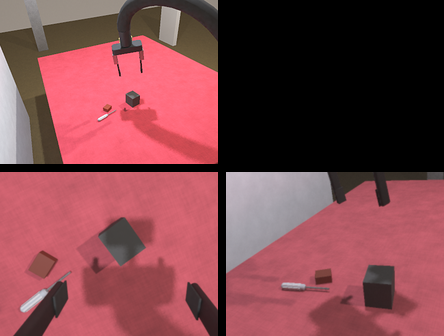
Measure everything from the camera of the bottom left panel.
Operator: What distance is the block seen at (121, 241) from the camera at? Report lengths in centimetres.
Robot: Approximately 27.1 centimetres.
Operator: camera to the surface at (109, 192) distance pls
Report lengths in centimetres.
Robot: 31.1 centimetres, roughly.
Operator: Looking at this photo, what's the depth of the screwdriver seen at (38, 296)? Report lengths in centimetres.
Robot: The screwdriver seen at (38, 296) sits about 33.0 centimetres away.
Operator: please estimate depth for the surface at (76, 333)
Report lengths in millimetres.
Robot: It's 362 millimetres away.
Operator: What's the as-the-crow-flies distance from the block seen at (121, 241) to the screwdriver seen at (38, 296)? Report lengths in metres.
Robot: I'd say 0.180 metres.
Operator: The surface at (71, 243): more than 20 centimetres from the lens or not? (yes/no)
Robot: yes
